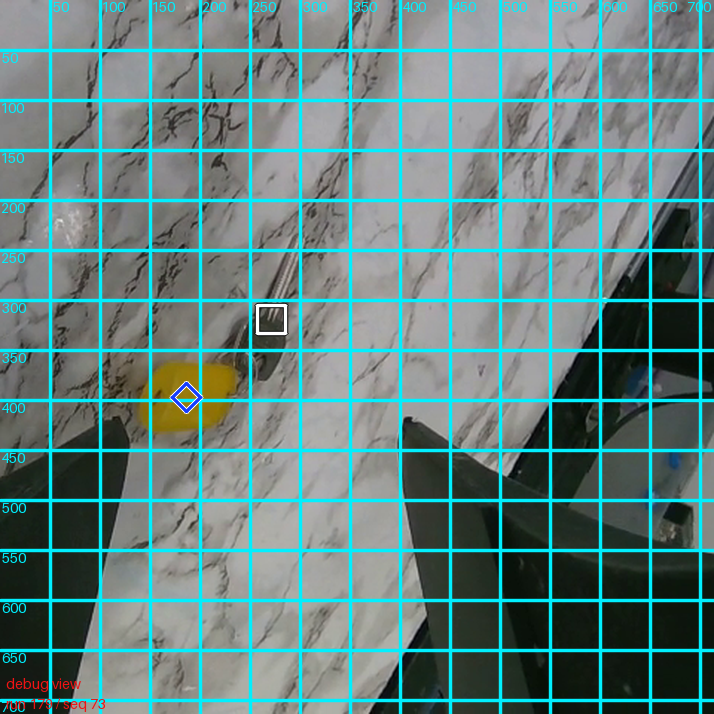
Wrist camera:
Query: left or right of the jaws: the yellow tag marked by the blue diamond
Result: Left, judging by the image.
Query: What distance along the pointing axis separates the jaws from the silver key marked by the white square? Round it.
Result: Approximately 0.06 meters.
